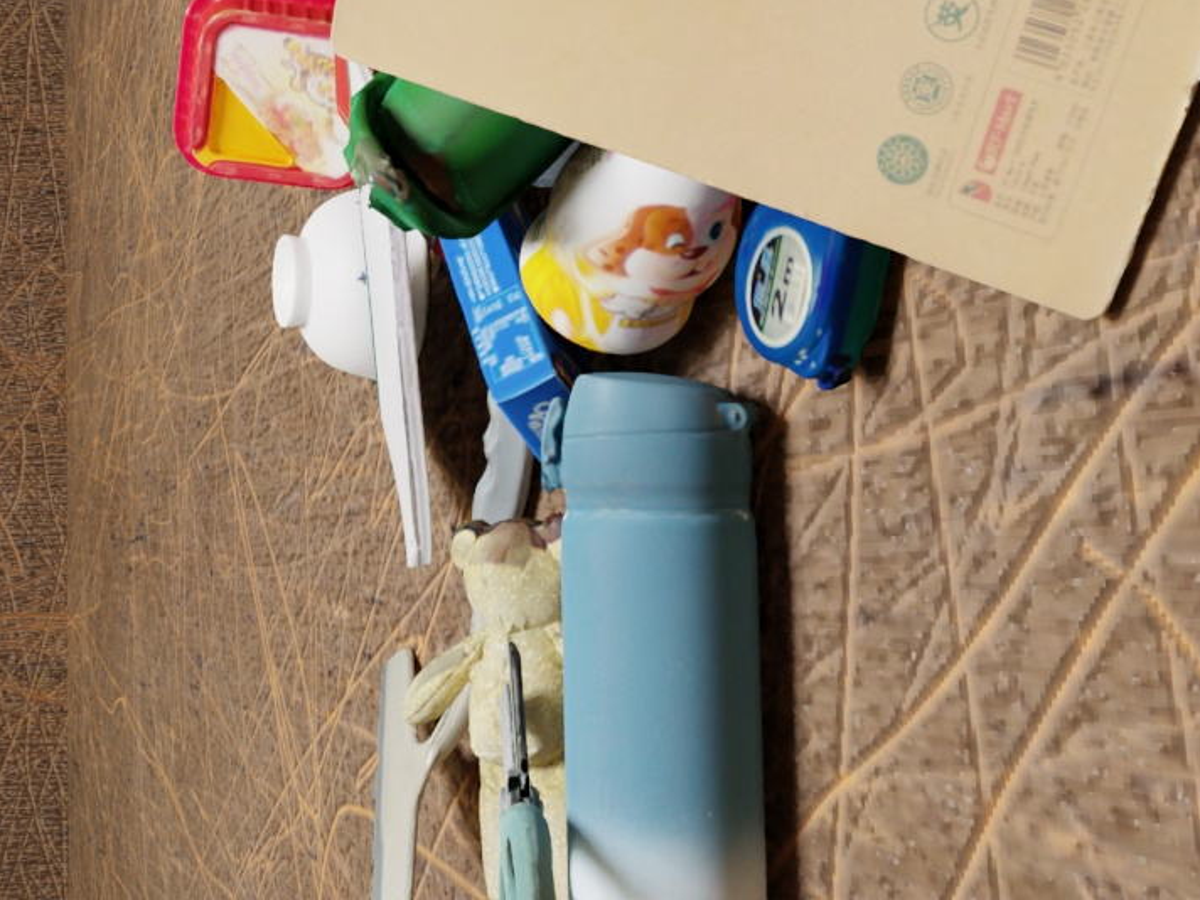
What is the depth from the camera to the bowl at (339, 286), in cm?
84.3
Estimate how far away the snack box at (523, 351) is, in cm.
58.8
